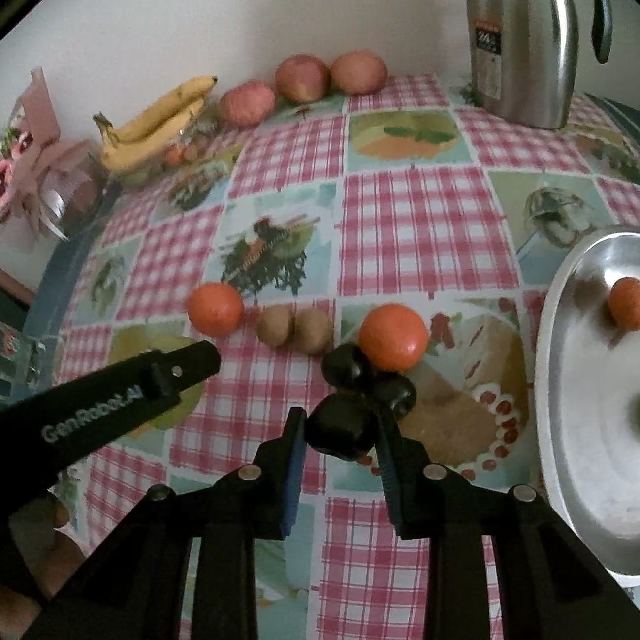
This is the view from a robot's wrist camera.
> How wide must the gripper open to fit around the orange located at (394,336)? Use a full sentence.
The orange located at (394,336) measures 35 mm across.
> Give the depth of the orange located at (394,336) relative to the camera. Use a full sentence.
From the look of it, the orange located at (394,336) is 148 mm from the camera.
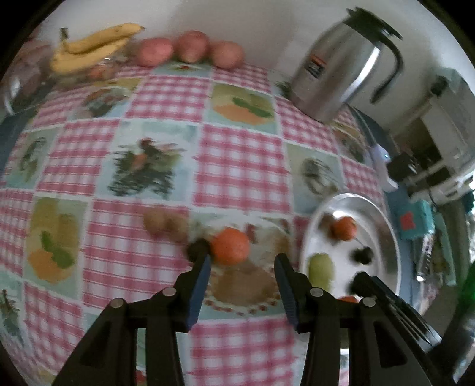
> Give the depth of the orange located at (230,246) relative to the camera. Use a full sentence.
From the look of it, the orange located at (230,246) is 162 mm from the camera.
